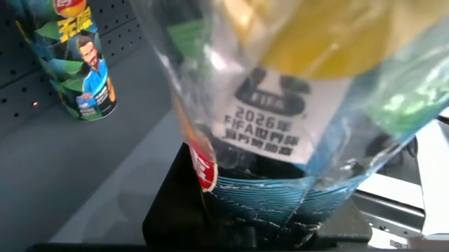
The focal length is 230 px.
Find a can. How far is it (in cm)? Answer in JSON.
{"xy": [80, 63], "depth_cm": 26.1}
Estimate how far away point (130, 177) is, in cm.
26.2
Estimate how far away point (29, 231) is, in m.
0.213
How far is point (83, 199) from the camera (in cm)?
23.9
